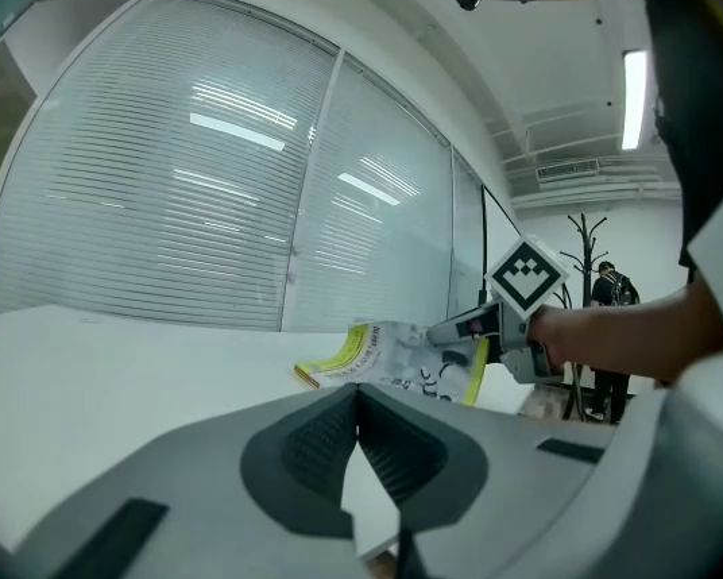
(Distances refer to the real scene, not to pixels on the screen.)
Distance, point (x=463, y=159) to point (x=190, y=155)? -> 191.6 centimeters
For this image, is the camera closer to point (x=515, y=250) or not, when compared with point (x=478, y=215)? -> yes
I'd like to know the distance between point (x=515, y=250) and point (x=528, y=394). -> 33.0 centimeters
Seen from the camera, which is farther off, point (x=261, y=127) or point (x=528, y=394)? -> point (x=261, y=127)
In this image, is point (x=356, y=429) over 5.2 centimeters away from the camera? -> yes
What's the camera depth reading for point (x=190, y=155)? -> 43.5 centimeters
